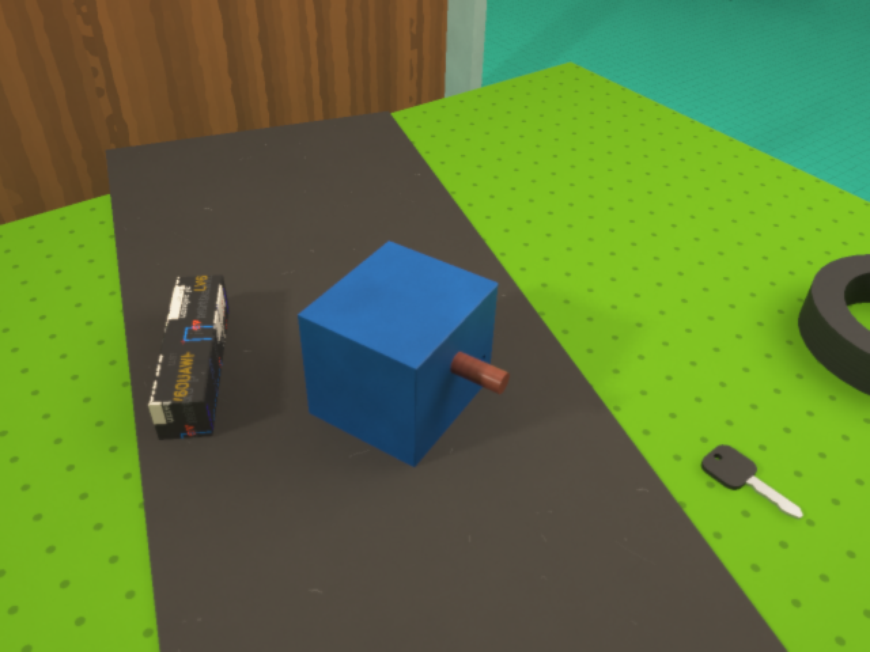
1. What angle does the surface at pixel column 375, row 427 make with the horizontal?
90°
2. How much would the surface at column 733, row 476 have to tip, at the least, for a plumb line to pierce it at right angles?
1°
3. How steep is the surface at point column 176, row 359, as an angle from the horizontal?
0°
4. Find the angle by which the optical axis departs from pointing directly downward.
50°
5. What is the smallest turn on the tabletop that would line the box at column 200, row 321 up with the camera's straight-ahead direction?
8°
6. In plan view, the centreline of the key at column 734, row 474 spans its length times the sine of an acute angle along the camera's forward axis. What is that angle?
50°
